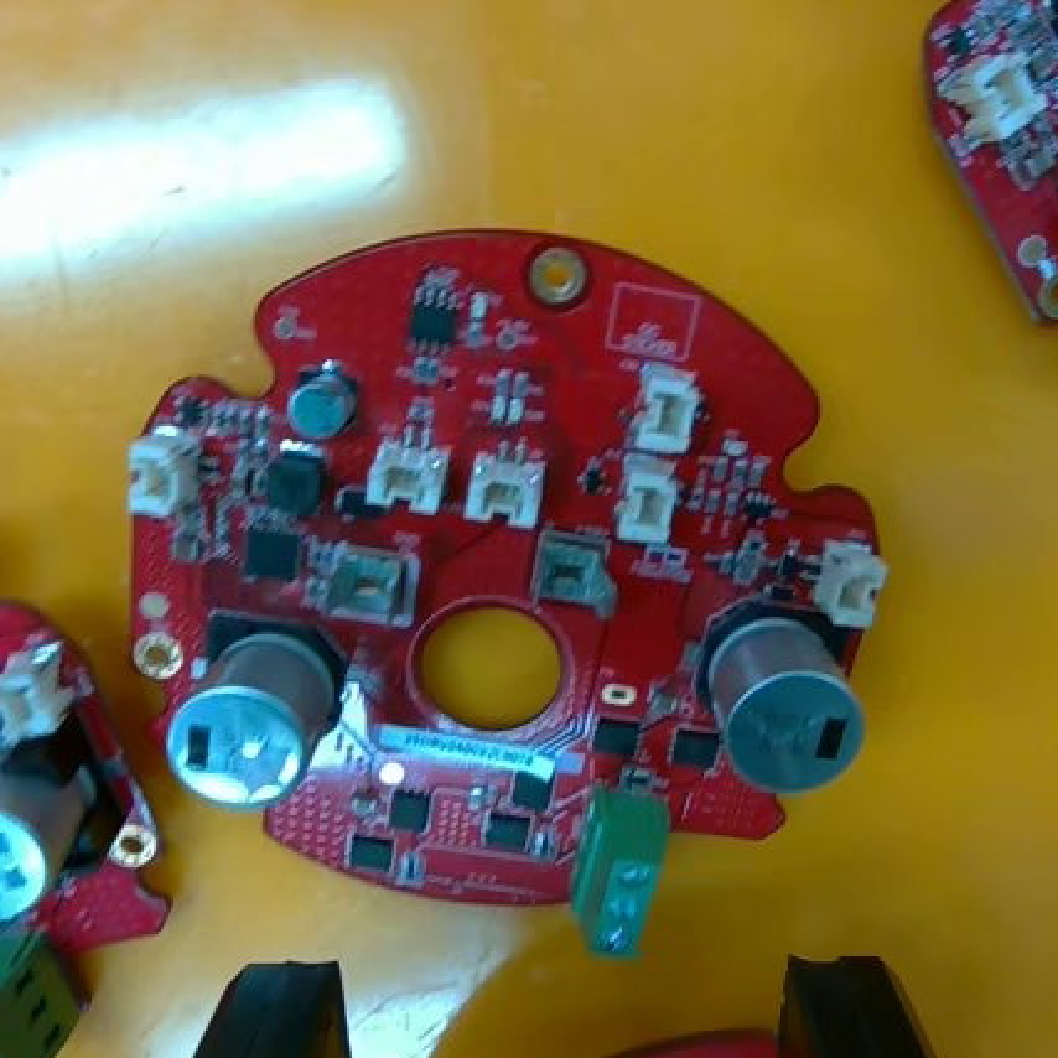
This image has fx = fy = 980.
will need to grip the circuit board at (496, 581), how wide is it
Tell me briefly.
The circuit board at (496, 581) is roughly 9 cm across.
